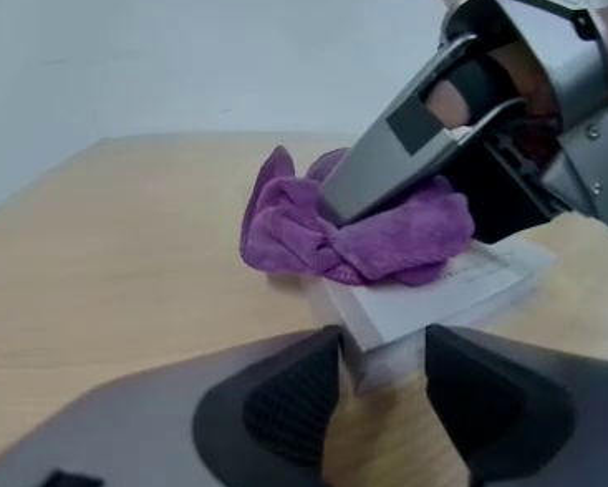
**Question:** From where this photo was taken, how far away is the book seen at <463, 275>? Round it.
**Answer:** 5 in

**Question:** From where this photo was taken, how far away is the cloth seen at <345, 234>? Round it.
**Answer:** 5 in

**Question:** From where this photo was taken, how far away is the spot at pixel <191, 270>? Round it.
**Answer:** 7 in

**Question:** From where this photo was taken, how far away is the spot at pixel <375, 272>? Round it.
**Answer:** 5 in

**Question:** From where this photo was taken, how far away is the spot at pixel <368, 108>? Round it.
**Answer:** 29 in

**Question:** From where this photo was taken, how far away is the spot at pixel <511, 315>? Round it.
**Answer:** 6 in

